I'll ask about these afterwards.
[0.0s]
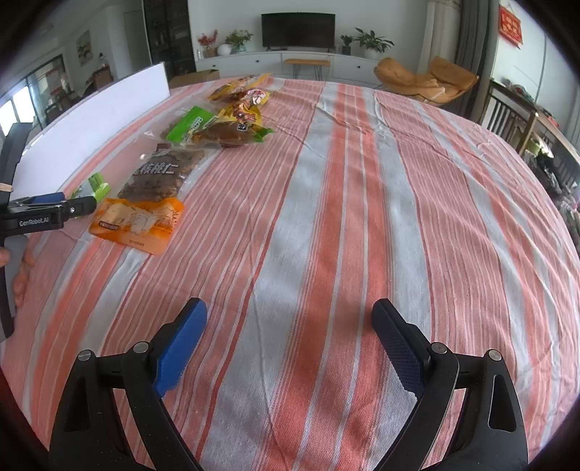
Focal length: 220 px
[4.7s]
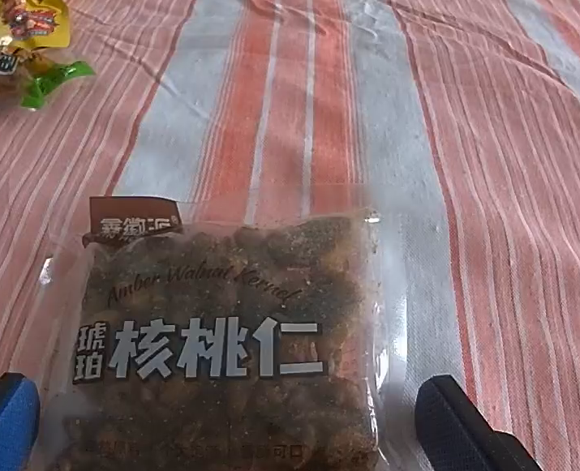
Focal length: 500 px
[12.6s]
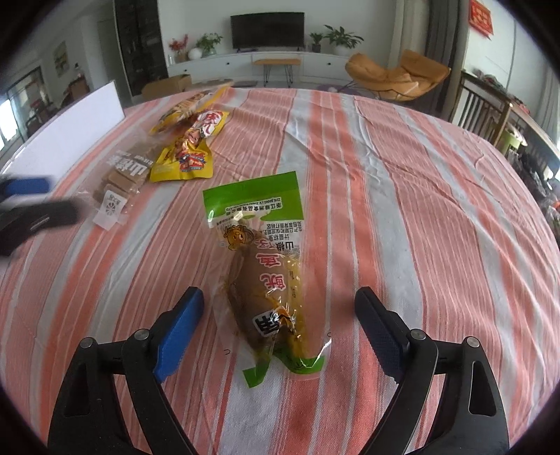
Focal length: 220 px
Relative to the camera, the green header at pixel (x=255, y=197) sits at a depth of 5.0 in.
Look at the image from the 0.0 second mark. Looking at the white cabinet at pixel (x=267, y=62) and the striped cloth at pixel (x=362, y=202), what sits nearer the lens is the striped cloth.
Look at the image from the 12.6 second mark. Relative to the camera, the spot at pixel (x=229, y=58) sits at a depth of 73.3 in.
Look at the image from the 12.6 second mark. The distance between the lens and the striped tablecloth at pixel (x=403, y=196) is 6.4 in.
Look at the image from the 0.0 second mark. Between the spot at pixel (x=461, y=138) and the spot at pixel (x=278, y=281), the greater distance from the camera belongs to the spot at pixel (x=461, y=138).
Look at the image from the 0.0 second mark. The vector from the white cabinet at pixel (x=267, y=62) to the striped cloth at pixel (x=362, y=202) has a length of 107.3 in.
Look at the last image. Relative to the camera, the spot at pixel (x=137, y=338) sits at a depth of 2.4 in.
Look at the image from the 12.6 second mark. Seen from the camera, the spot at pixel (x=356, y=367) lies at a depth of 3.5 in.
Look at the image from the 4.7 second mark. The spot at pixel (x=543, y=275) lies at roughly 5.5 in from the camera.
